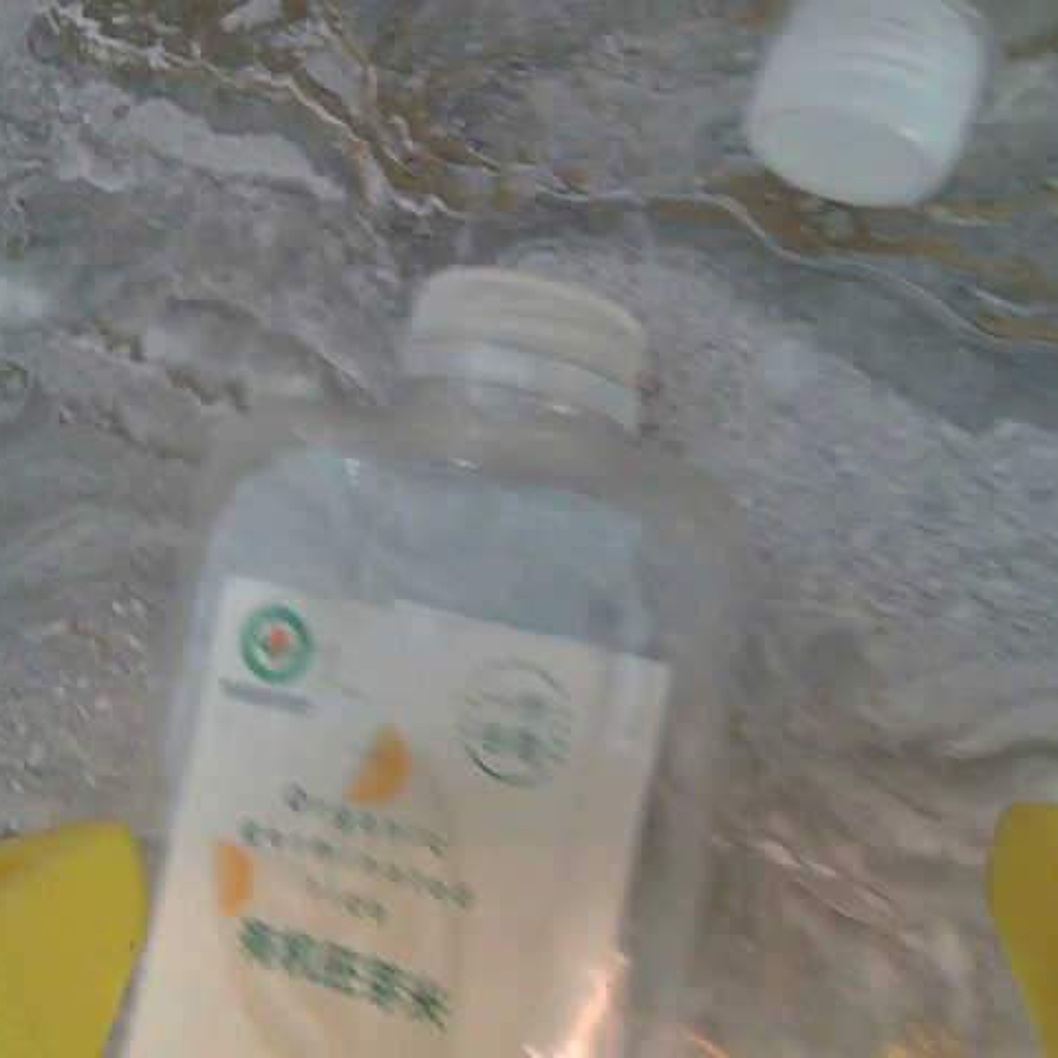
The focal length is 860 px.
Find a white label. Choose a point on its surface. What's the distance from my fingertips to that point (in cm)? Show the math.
Where the fingertips would meet: at (565, 855), depth ≈ 9.3 cm
White label: at (413, 787), depth ≈ 12.0 cm
Forward = object depth − fingertip depth = 12.0 − 9.3 = 2.7 cm
Right of the fingertips ≈ -2.1 cm
Down from the fingertips ≈ 0.1 cm
Total distance = √(forward² + right² + down²) = √(2.7² + (-2.1)² + 0.1²) = 3.4 cm
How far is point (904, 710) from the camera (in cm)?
14.8
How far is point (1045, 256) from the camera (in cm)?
14.9
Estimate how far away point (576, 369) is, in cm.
13.2
